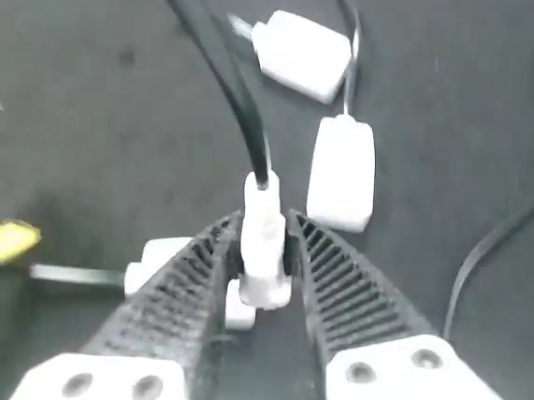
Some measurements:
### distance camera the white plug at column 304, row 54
Approx. 252 millimetres.

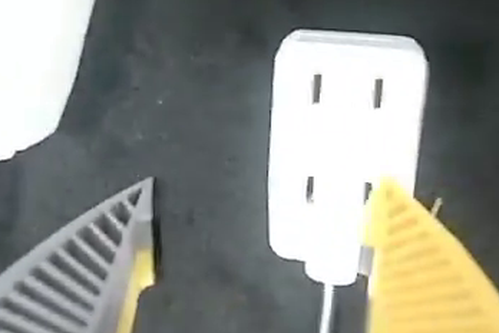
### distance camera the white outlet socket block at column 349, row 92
Approx. 130 millimetres.

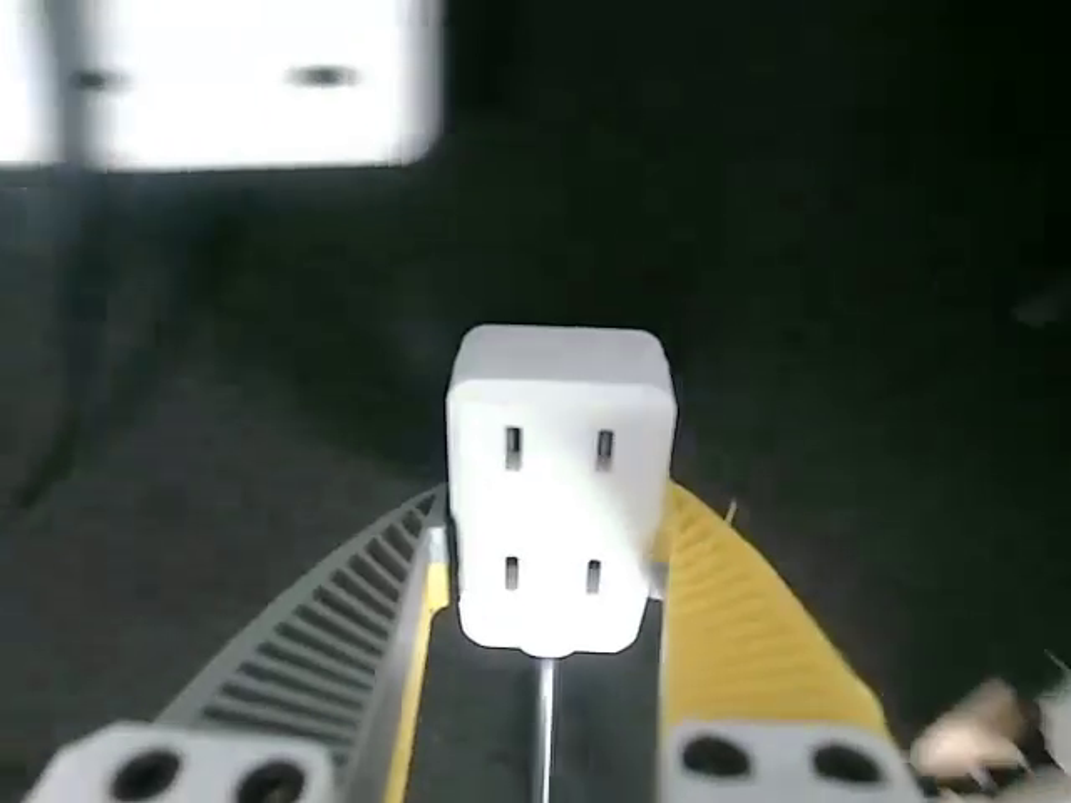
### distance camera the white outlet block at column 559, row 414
Approx. 103 millimetres.

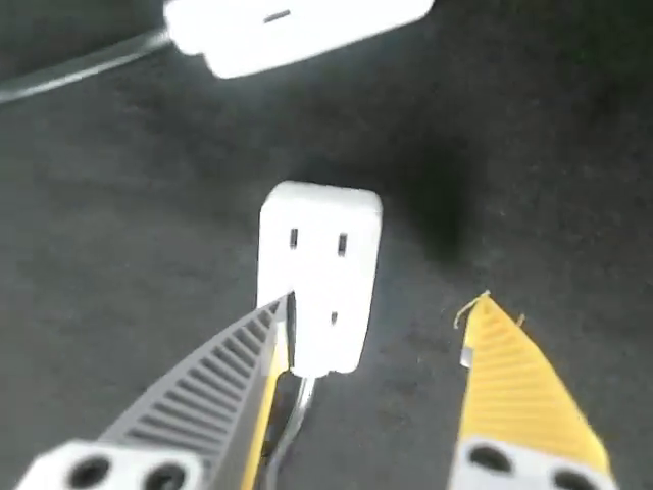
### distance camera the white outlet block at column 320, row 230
Approx. 121 millimetres.

